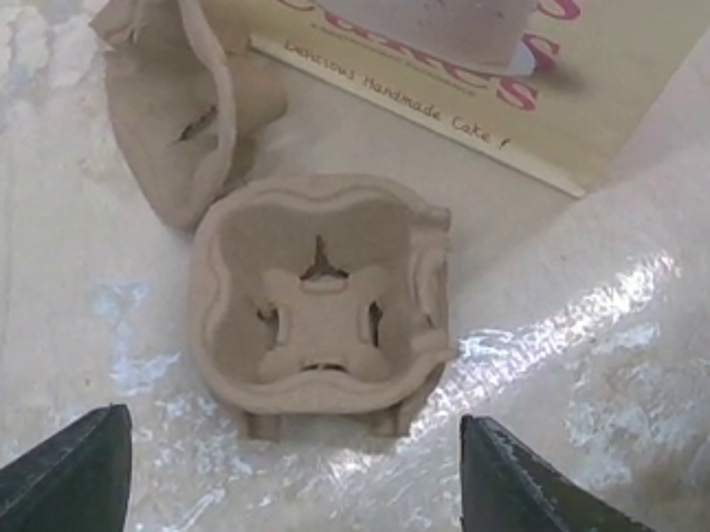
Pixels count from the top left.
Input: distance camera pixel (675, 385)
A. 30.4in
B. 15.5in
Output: B.
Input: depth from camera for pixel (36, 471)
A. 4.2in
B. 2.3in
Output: A.
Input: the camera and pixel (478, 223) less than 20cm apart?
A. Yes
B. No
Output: B.
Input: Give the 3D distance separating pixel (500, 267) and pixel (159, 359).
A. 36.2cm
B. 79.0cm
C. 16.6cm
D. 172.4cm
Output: C.
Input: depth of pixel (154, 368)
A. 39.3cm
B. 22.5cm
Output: A.
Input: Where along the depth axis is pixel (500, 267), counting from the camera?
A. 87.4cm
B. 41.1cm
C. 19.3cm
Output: B.
